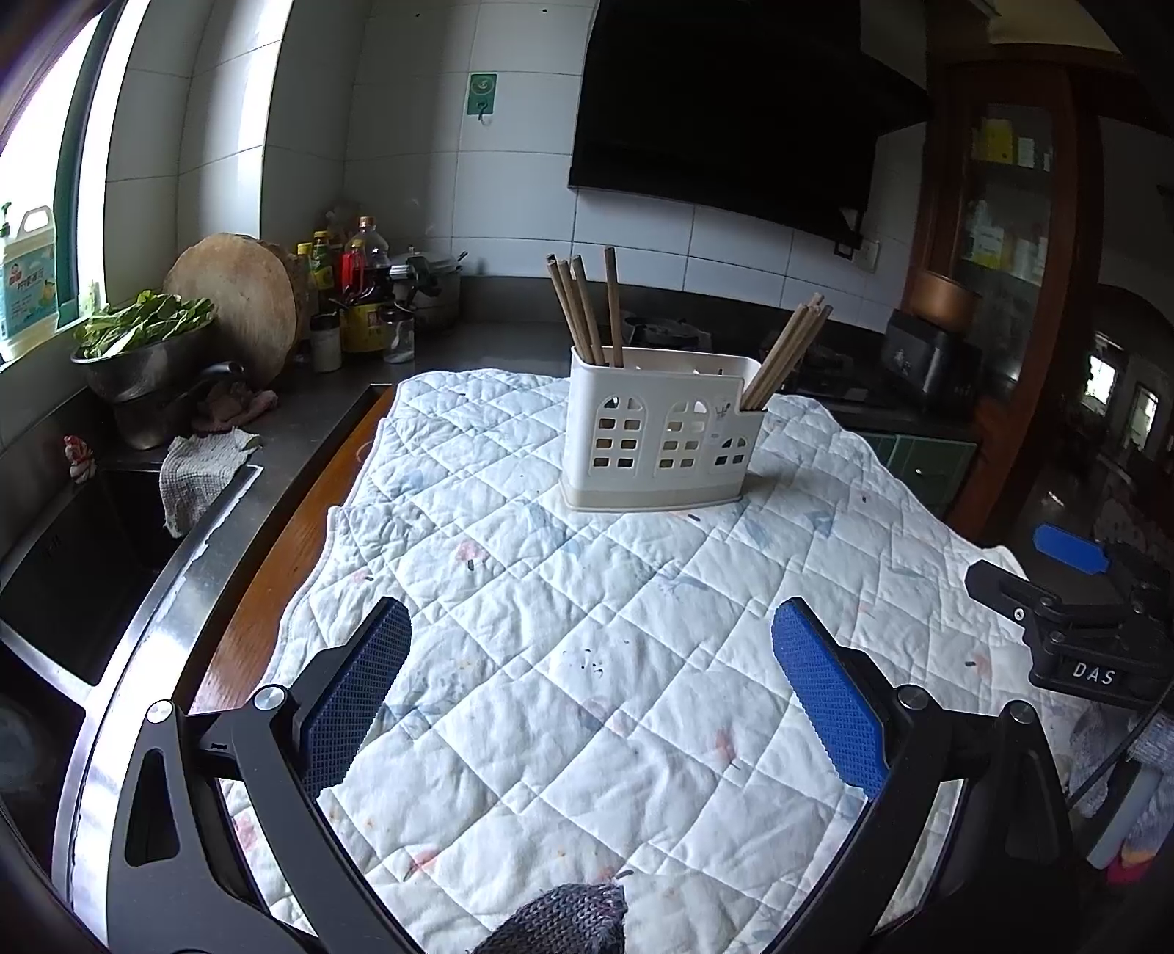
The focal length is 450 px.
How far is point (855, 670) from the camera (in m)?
0.074
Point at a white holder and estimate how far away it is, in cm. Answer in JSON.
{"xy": [658, 432], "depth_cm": 39.4}
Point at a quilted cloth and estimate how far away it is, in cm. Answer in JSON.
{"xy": [593, 713], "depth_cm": 24.7}
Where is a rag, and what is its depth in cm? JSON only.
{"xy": [218, 461], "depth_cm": 44.0}
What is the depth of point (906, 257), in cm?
116.8
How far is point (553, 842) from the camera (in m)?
0.173
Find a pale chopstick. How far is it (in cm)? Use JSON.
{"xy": [577, 263], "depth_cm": 28.7}
